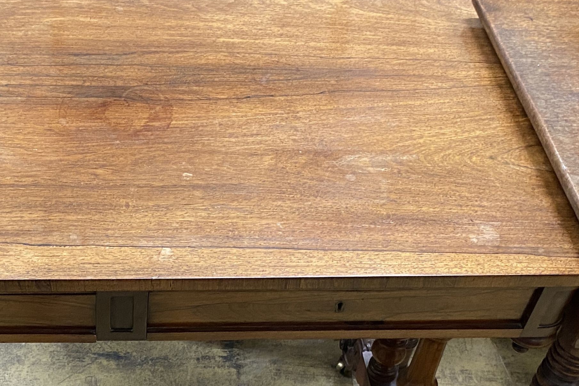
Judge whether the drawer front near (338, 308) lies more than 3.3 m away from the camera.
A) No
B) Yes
A)
